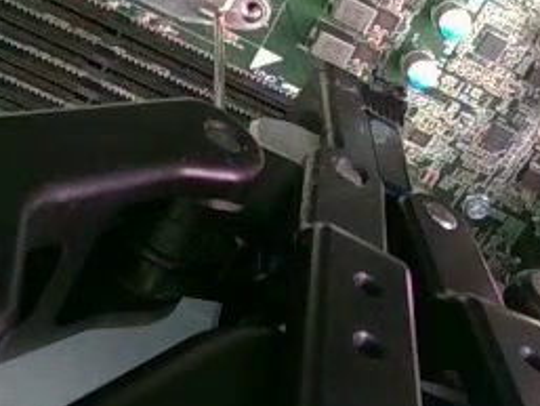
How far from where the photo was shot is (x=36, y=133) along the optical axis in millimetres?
94

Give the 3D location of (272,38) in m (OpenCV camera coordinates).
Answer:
(0.001, -0.042, 0.212)

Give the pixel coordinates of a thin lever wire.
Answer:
(219, 51)

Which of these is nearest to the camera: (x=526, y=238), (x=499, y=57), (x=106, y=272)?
(x=106, y=272)

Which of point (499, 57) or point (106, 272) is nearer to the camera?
point (106, 272)

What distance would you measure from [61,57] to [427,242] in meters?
0.130

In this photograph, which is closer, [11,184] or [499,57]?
[11,184]

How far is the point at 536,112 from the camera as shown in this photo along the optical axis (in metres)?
0.220

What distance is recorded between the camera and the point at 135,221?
0.105 metres

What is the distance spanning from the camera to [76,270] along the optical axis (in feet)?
0.327

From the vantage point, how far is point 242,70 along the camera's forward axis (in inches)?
8.51

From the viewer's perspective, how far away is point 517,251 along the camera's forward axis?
0.785 feet

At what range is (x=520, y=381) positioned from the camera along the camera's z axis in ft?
0.293

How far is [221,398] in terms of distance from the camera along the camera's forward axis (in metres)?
0.080

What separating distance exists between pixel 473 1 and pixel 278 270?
12.5 cm

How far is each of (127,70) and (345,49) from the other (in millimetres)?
57

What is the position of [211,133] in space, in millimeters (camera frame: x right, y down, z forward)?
(-8, -9, 111)

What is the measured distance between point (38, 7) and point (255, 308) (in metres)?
0.131
